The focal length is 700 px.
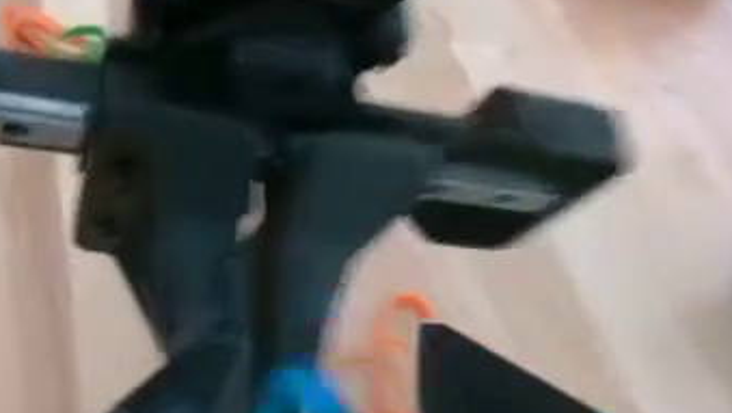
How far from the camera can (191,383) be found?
0.08 metres

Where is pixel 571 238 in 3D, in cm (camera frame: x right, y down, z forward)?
(10.2, 1.7, 37.1)

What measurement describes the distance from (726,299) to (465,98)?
169mm

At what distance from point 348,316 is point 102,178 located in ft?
0.61

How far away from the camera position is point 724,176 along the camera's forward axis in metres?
0.43

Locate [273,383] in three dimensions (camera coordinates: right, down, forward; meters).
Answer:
(-0.017, 0.033, 0.128)

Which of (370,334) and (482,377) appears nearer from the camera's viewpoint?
(482,377)

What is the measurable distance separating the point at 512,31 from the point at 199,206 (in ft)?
1.21

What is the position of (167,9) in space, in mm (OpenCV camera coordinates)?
(-41, -41, 141)

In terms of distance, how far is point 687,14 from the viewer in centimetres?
52.4

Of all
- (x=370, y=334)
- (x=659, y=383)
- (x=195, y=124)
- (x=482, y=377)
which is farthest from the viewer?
(x=659, y=383)

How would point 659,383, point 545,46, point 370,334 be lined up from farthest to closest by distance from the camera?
point 545,46 → point 659,383 → point 370,334

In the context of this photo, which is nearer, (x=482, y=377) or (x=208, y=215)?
(x=482, y=377)

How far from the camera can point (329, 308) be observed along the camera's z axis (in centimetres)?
13.8

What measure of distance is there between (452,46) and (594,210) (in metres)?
0.13

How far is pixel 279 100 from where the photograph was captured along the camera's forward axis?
5.90 inches

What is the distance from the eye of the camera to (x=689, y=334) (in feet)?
1.16

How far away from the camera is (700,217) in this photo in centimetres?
40.4

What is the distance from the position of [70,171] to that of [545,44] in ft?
0.99

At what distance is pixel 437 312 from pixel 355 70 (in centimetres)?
18.4

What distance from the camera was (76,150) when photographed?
0.15m

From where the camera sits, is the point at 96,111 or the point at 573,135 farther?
the point at 573,135

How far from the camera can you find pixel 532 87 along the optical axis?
43.4 centimetres
